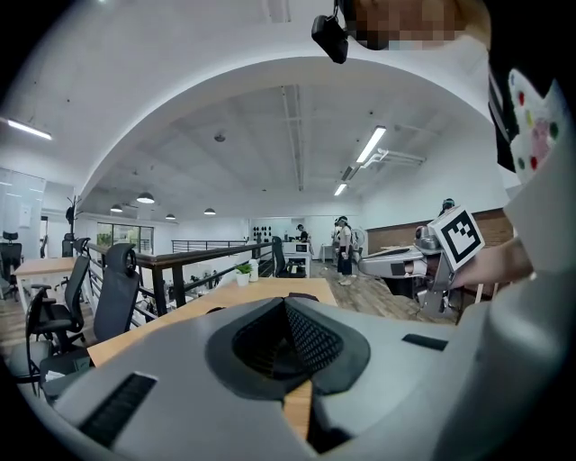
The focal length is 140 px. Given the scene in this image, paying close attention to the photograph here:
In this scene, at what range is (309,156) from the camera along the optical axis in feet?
12.11

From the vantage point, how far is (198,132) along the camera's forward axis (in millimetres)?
2615

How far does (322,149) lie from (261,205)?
370.3 centimetres

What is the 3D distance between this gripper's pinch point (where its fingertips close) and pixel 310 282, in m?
1.08

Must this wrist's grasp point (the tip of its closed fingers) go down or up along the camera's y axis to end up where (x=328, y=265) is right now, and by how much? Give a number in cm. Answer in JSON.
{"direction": "down", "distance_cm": 138.7}

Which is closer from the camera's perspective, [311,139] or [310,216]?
[311,139]

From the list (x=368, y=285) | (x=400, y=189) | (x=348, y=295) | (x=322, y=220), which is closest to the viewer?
(x=348, y=295)

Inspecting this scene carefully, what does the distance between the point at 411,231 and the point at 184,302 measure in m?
5.01

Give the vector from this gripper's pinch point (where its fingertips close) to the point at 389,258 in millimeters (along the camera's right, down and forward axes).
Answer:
(161, -7, 81)

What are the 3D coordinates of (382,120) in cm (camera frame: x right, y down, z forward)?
(171.1, -199.4, 173.6)

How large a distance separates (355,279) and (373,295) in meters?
1.13

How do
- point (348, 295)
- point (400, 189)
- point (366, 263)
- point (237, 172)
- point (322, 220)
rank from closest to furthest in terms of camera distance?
point (366, 263), point (348, 295), point (400, 189), point (237, 172), point (322, 220)

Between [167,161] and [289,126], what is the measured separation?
4.18 m

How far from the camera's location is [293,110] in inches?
84.92

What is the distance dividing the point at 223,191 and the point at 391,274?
23.377ft

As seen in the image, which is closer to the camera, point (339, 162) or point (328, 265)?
point (339, 162)

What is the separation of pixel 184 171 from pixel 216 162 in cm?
158.0

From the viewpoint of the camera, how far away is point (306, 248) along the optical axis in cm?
299.5

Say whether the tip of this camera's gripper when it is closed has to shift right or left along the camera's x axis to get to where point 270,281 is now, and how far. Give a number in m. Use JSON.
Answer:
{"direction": "left", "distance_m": 0.152}

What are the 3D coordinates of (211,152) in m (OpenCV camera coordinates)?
(-2.335, -2.409, 3.524)

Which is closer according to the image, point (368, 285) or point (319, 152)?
point (368, 285)

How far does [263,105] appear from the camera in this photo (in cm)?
211.2

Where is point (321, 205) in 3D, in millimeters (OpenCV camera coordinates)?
(1620, -1166, 6154)

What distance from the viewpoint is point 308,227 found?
20.369 feet

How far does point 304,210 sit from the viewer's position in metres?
6.16

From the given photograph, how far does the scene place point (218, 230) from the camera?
6.07 metres

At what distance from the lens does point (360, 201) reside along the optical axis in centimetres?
610.4
